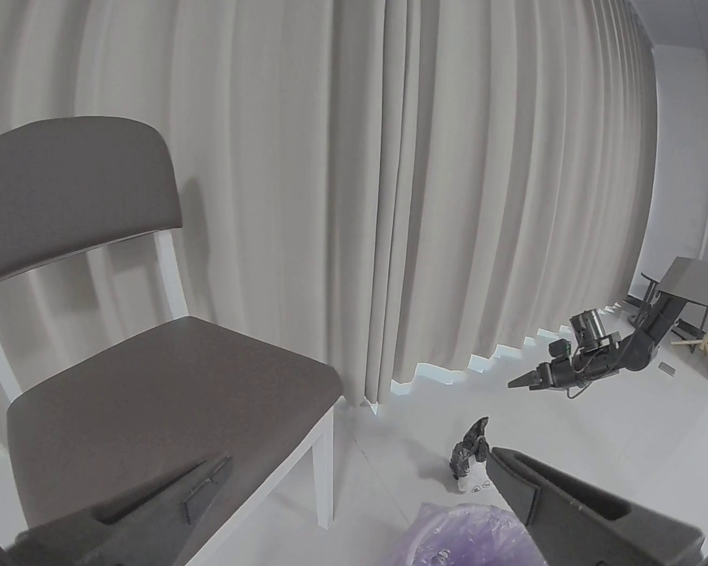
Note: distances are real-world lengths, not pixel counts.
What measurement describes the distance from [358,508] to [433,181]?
2.860 feet

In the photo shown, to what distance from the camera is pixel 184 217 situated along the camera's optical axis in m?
0.57

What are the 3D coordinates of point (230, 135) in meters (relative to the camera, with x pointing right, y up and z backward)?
(-0.238, 0.296, -0.485)

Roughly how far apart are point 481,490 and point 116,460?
77.2cm

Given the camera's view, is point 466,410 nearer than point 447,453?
No

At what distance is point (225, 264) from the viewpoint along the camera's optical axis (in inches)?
22.16

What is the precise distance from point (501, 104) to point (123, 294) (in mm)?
1142

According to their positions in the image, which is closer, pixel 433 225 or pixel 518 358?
pixel 433 225

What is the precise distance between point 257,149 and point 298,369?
46.6 centimetres

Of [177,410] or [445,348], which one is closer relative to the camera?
[177,410]

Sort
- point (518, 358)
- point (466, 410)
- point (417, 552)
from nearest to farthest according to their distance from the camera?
point (417, 552)
point (466, 410)
point (518, 358)

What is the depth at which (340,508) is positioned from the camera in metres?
0.51

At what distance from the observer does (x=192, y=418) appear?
0.779 ft

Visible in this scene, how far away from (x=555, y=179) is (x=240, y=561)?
5.225 ft

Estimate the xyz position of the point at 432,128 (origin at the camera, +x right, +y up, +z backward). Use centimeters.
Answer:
(21.5, 42.9, -70.1)

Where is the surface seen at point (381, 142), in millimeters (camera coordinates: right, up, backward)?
(65, 333, -617)

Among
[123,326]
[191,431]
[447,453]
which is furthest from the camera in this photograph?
[447,453]

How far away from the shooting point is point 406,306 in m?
0.87

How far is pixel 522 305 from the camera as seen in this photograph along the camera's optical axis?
1.14m

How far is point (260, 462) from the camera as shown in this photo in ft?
0.68

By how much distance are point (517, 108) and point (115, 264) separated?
1.25 m

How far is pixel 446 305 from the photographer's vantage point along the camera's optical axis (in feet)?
3.19

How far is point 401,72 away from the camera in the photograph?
1.845ft
